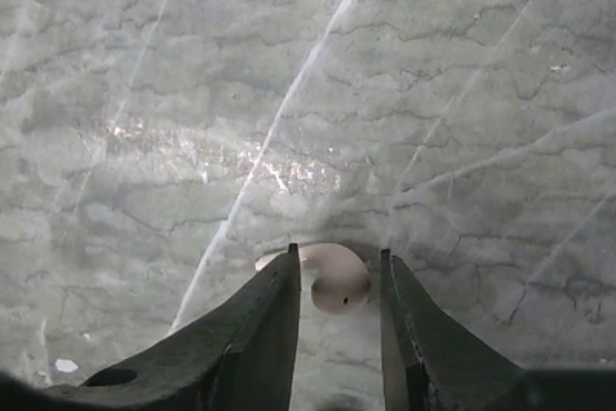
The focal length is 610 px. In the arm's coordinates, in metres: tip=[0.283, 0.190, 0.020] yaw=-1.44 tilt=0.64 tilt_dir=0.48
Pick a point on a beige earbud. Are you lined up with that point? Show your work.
Beige earbud: pixel (339, 290)
Spot straight below the gripper: (343, 262)
Offset right in the picture ≈ -0.001 m
Offset up in the picture ≈ -0.007 m
Picture right, in the arm's axes = (cos(yaw), sin(yaw)) = (cos(-1.44), sin(-1.44)) = (0.130, -0.991)
Picture up, in the arm's axes = (-sin(yaw), cos(yaw)) = (0.991, 0.130)
Move = offset right × picture right + offset up × picture up = -0.001 × (0.130, -0.991) + (-0.007) × (0.991, 0.130) = (-0.007, 0.000) m
Target = tip + move = (0.283, 0.190) + (-0.007, 0.000) = (0.276, 0.190) m
Length of the move = √((-0.007)² + 0.000²) = 0.007 m
Lined up (within 0.02 m)? 0.007 < 0.02, so yes
